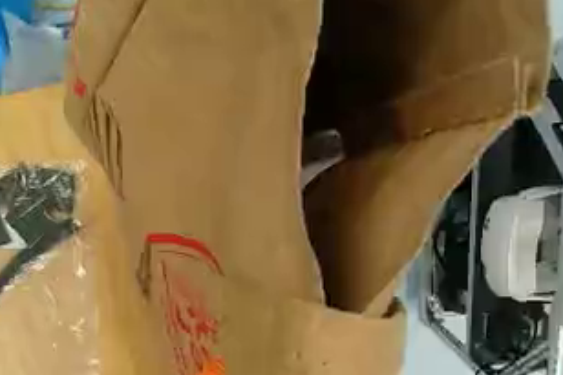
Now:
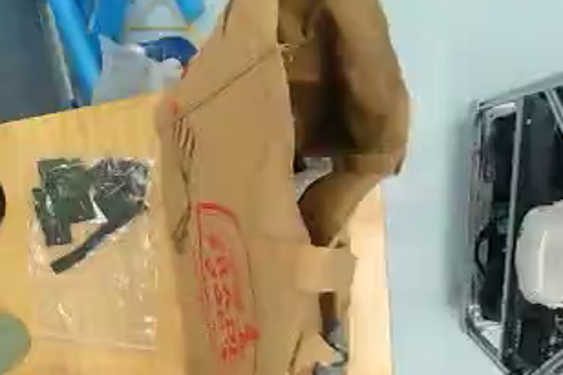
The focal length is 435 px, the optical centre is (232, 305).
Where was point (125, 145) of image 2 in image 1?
[40, 148]
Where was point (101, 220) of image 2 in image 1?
[18, 245]
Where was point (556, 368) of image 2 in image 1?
[533, 365]
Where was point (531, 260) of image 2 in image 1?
[498, 253]
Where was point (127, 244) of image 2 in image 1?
[55, 273]
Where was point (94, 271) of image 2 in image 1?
[14, 309]
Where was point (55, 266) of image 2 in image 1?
out of view
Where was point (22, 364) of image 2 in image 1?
out of view
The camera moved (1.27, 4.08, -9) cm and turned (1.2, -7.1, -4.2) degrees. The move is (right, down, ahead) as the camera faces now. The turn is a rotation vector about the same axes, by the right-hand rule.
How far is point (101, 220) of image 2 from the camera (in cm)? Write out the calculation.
In image 1: (18, 245)
Lens distortion: small
With the camera's turn undone = (18, 245) rotated by (-1.2, 7.1, 4.2) degrees = (86, 244)
Parallax in y = 244 − 220 = 24 px
Pixels from centre = 244 − 305 = -61 px
Depth = (focal length × move down − pixels from centre × move ahead) ÷ parallax = (435 × 4.08 − (-61) × (-9)) ÷ 24 = (1774.8 − 549) ÷ 24 = 1225.8 ÷ 24 = 51.1 cm
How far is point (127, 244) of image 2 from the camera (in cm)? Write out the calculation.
In image 1: (55, 273)
Lens distortion: small
With the camera's turn undone = (55, 273) rotated by (-1.2, 7.1, 4.2) degrees = (118, 273)
Parallax in y = 273 − 244 = 29 px
Pixels from centre = 273 − 305 = -32 px
Depth = (focal length × move down − pixels from centre × move ahead) ÷ parallax = (435 × 4.08 − (-32) × (-9)) ÷ 29 = (1774.8 − 288) ÷ 29 = 1486.8 ÷ 29 = 51.3 cm
